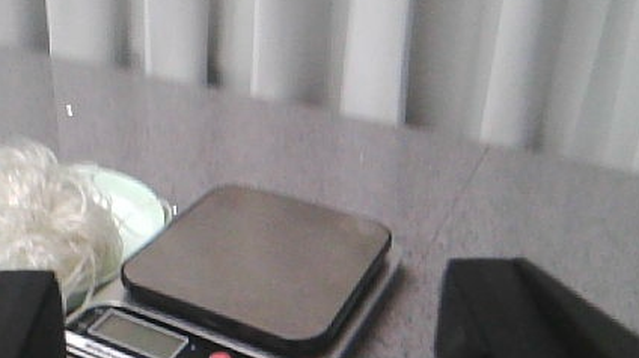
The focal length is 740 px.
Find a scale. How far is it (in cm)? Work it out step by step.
Position in the image: (226, 325)
Edge pixels: (133, 257), (347, 350)
Size in pixels = sqrt((347 - 133)^2 + (350 - 257)^2) = 233 px
Physical size ≈ 14.2 cm
Depth = focal length * physical size / size in pixels = 740 * 14.2 / 233 = 45.1 cm
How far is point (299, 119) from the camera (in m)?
0.761
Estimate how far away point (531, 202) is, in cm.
61.5
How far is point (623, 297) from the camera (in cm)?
49.9
